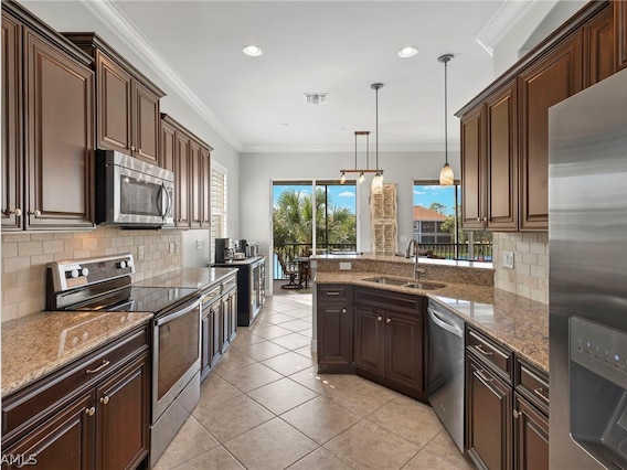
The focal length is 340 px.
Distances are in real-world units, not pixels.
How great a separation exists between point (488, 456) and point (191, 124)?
4391 millimetres

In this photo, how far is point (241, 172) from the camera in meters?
6.89

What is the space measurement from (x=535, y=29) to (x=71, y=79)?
2.95 meters

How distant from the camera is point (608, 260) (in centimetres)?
82

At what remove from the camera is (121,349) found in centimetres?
170

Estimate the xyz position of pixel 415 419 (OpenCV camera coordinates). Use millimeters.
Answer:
(763, 1382, 2556)

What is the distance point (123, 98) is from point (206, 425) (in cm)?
235

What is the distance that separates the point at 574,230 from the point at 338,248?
22.8 feet

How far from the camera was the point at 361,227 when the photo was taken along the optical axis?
6964mm

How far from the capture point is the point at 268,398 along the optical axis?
9.42 feet

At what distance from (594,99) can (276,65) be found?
123 inches

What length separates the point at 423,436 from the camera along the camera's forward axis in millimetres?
2350

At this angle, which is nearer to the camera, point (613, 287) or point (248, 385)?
point (613, 287)

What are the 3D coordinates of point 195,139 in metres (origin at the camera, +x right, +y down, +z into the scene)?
(-1.27, -1.03, 3.68)

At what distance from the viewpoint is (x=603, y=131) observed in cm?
84

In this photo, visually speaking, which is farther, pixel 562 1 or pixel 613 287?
pixel 562 1

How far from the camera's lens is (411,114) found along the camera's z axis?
5067 mm

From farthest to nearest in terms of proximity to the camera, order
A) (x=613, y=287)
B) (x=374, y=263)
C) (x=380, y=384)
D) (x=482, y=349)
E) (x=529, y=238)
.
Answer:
(x=374, y=263)
(x=380, y=384)
(x=529, y=238)
(x=482, y=349)
(x=613, y=287)

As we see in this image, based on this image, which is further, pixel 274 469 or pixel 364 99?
pixel 364 99

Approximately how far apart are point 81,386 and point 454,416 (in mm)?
2104

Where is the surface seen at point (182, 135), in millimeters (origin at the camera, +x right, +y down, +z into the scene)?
(-1288, -984, 3357)

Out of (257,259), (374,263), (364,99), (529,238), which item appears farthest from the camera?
(257,259)

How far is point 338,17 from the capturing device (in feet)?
8.69
